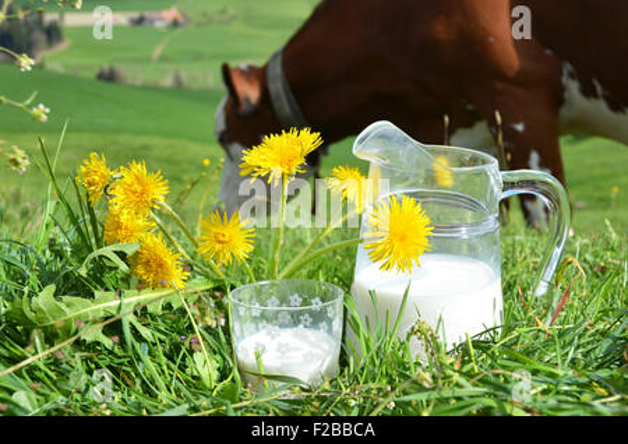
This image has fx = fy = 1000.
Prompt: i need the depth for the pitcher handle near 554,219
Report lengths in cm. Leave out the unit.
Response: 74.9

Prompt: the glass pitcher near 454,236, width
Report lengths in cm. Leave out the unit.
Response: 14.8

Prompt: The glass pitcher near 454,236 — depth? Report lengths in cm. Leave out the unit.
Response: 71.8

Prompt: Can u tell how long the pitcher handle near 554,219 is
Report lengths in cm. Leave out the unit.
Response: 8.9

